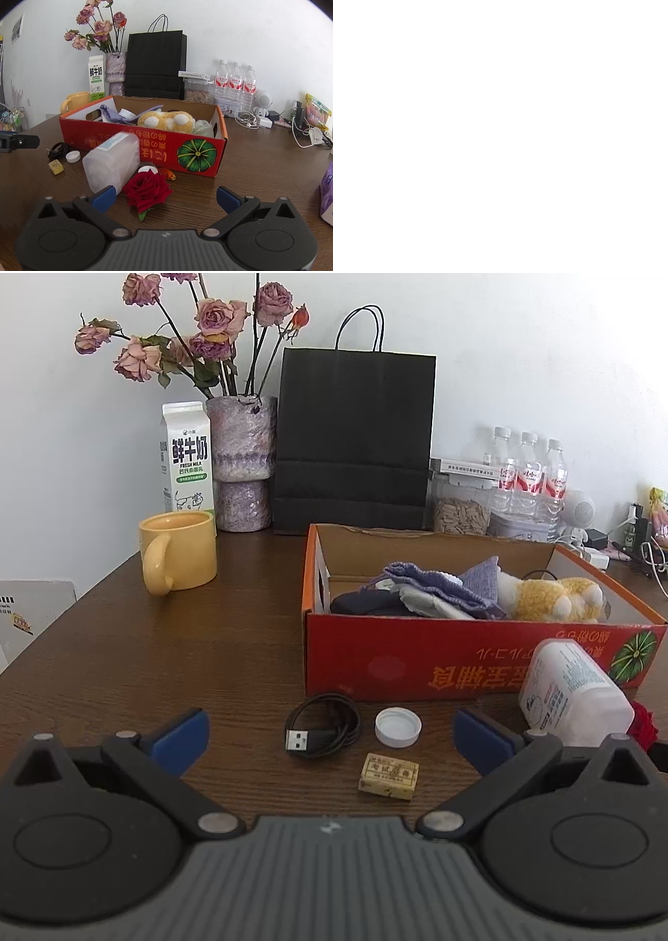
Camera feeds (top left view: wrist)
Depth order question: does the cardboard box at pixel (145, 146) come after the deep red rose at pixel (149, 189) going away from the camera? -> yep
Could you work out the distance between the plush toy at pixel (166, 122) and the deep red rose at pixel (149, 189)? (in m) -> 0.128 metres
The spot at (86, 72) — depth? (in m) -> 0.777 metres
